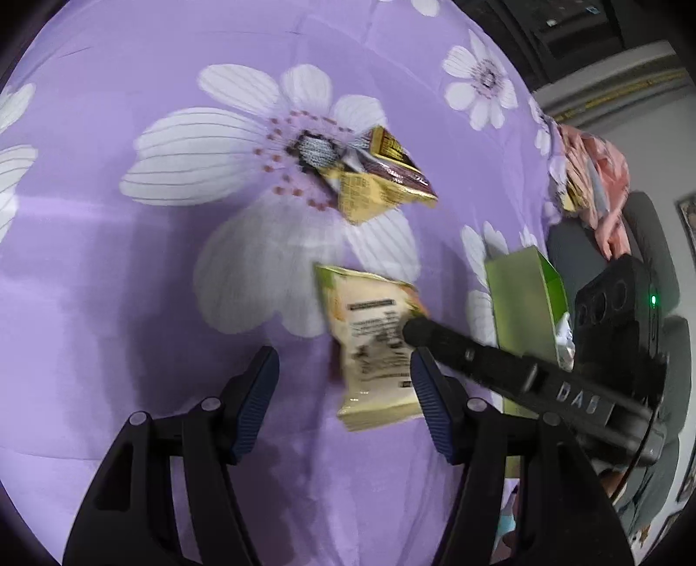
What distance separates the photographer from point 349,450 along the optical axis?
127 mm

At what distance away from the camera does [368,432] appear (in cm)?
13.8

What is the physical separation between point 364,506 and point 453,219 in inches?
11.09

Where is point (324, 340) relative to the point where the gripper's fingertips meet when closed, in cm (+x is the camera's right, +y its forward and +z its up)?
(-1.3, 1.0, 0.5)

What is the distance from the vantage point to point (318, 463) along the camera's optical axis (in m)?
0.114

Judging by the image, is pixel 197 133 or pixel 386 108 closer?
pixel 197 133

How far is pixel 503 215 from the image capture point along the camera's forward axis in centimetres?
42.9

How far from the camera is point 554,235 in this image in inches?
28.87

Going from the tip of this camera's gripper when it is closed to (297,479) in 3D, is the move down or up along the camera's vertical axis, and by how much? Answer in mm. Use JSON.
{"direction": "down", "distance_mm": 61}

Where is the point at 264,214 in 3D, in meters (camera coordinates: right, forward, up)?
(-0.047, 0.140, 0.039)

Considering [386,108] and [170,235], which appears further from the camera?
[386,108]

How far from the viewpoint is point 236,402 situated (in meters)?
0.076

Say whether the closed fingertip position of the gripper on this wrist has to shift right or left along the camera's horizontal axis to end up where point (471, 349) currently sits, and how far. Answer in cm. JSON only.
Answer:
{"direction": "right", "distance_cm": 6.1}

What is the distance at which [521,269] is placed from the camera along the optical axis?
25.7 cm

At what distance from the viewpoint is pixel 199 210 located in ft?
0.380

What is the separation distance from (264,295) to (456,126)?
0.466 meters

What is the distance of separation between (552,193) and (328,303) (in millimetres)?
805

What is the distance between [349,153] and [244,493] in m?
0.190

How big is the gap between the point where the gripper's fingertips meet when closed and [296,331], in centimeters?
2.9

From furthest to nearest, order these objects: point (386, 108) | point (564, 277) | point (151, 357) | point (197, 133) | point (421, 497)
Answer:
point (564, 277) → point (386, 108) → point (421, 497) → point (197, 133) → point (151, 357)

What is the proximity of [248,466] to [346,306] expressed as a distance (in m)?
0.095

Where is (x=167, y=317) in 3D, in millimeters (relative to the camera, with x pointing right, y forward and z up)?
(-78, 95, -14)

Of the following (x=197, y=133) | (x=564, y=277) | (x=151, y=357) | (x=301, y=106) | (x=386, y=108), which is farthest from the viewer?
(x=564, y=277)

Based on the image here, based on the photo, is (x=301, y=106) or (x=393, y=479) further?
(x=301, y=106)

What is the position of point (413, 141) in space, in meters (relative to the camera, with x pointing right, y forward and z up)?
(0.077, 0.278, 0.170)

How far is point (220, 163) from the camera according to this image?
0.128 m

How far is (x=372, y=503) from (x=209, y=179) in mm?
210
